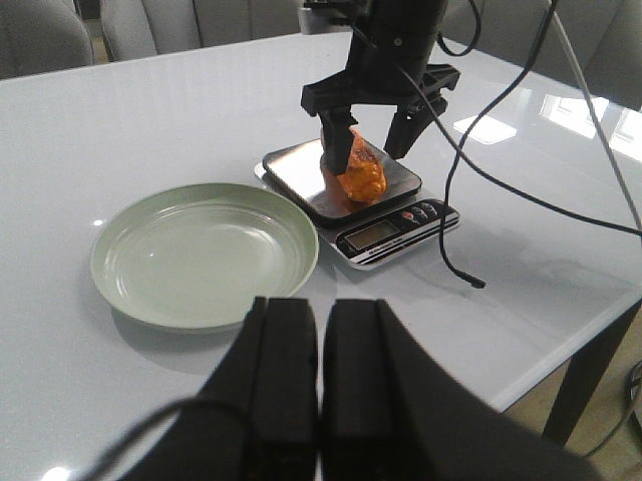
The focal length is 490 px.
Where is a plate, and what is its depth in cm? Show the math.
Pixel: (184, 261)
Opposite edges: (91, 258), (316, 258)
Size in the image = 316 − 91 = 225 px
Real size ≈ 19.2 cm
Distance = focal length × real size / size in the image = 490 × 19.2 / 225 = 41.8 cm
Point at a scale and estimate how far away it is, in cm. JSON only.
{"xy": [375, 232], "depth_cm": 47.7}
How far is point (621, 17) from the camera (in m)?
0.994
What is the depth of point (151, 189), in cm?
55.8
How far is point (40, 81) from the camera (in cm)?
78.0
